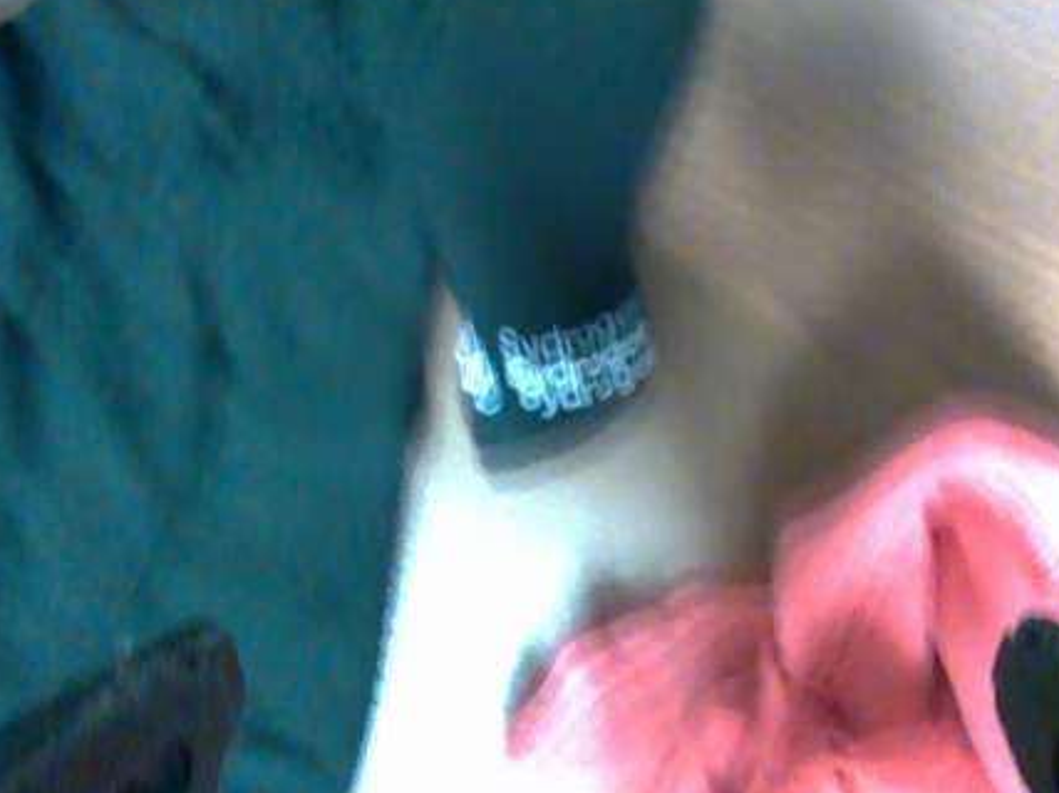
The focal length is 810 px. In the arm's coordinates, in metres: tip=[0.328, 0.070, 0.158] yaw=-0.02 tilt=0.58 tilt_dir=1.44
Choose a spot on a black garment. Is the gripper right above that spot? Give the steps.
Black garment: pixel (298, 117)
Spot straight below the gripper: (578, 540)
Error right in the picture ~ -0.091 m
Error up in the picture ~ 0.131 m
Picture right, in the arm's axes = (cos(yaw), sin(yaw)) = (cos(-0.02), sin(-0.02)) = (1.000, -0.020)
Picture up, in the arm's axes = (-sin(yaw), cos(yaw)) = (0.020, 1.000)
Move = error right * picture right + error up * picture up = -0.091 * (1.000, -0.020) + 0.131 * (0.020, 1.000) = (-0.088, 0.133) m
Target = tip + move = (0.328, 0.070) + (-0.088, 0.133) = (0.240, 0.203) m
Length of the move = sqrt((-0.088)**2 + 0.133**2) = 0.159 m
Lined up (within 0.02 m)? 0.159 >= 0.02, so no
